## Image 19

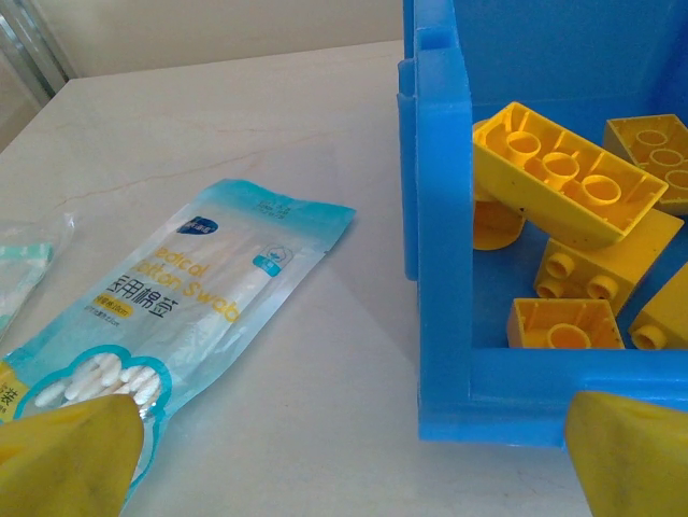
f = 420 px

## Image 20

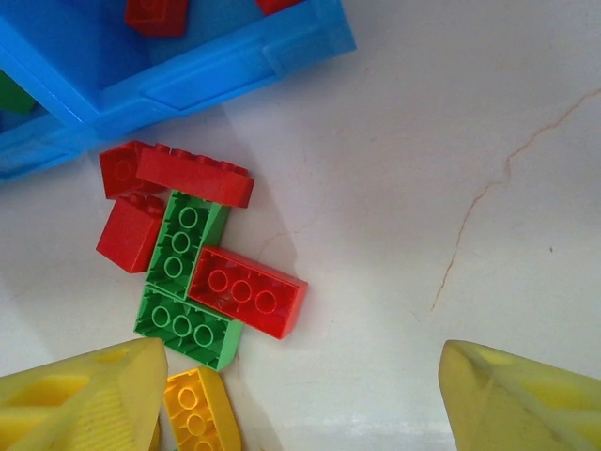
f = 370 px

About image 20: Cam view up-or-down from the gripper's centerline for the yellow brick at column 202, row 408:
Down.
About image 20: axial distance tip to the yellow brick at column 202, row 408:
7.8 cm.
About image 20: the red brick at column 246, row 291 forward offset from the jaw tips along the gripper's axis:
10.5 cm.
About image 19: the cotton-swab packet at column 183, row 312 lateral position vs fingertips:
Left 7.1 cm.
